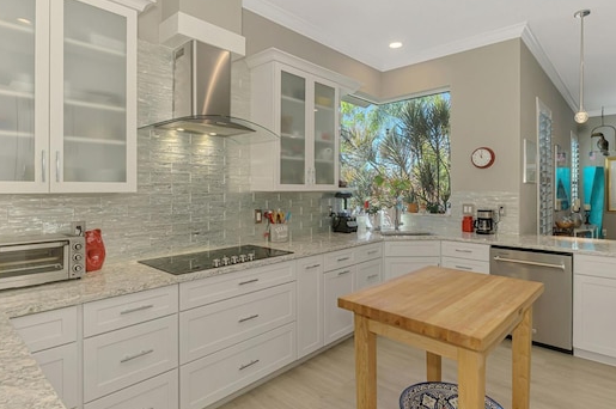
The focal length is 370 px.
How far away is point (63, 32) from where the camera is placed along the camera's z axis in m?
1.88

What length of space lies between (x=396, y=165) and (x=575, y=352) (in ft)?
8.30

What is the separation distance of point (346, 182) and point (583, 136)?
6170 mm

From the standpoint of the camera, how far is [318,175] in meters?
3.42

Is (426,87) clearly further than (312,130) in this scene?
Yes

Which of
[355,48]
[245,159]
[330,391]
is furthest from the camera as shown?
[355,48]

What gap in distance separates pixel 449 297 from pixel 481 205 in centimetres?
249

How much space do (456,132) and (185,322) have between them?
333 cm

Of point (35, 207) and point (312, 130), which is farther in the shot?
point (312, 130)

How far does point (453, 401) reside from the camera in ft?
6.02

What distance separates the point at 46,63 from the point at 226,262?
140 cm

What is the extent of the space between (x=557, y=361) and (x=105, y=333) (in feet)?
10.5

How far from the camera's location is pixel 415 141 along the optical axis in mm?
4470

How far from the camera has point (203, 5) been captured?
2.46 meters

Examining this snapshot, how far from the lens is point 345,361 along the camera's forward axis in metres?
2.94

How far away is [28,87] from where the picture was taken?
1.78m

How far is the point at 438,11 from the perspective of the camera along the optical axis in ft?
10.5

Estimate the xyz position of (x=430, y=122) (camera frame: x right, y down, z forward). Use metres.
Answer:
(1.46, -0.98, 4.36)

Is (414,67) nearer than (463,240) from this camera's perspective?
No

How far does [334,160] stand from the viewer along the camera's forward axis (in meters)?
3.57

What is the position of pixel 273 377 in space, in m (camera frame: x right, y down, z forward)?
(-0.24, 1.22, 2.64)

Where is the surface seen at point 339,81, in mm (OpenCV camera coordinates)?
(306, -1199, 3546)

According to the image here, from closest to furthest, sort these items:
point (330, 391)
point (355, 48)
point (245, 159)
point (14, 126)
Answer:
point (14, 126)
point (330, 391)
point (245, 159)
point (355, 48)
